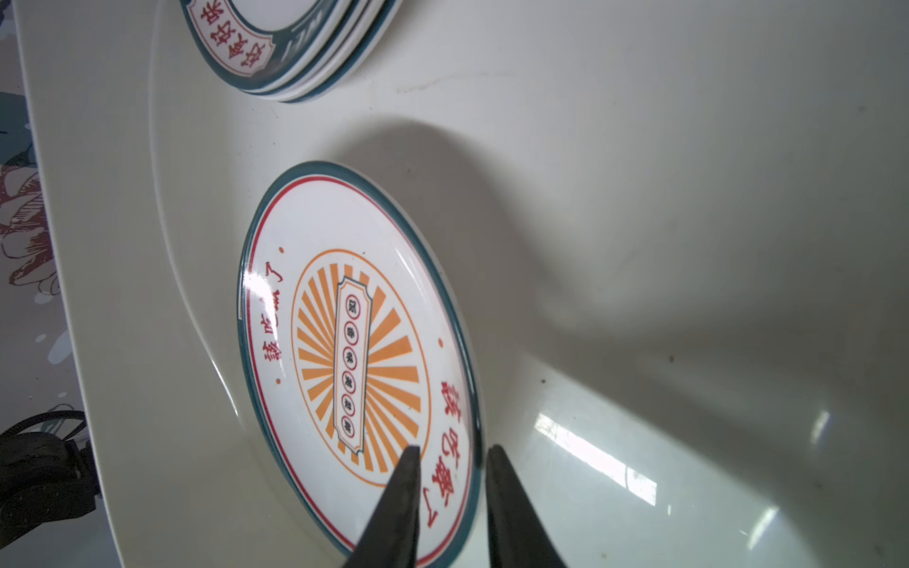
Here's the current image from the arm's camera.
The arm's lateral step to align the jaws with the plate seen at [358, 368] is forty-five millimetres to the left.
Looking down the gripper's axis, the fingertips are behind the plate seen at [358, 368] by sixty millimetres.
